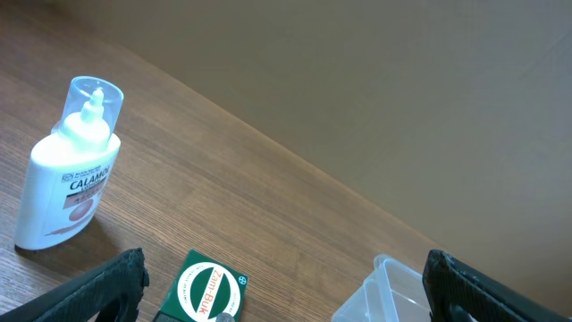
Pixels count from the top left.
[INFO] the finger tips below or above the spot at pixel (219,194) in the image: below
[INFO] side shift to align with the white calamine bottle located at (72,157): left: 13.8 cm
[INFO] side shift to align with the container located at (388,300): right: 8.6 cm
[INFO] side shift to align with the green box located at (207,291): left: 6.5 cm
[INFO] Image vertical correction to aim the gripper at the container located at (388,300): down
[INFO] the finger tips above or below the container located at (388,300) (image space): above
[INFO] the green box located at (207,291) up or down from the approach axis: down
